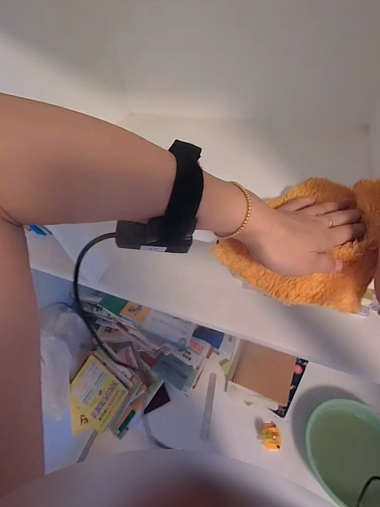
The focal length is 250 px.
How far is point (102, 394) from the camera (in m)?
0.956
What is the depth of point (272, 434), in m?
0.843
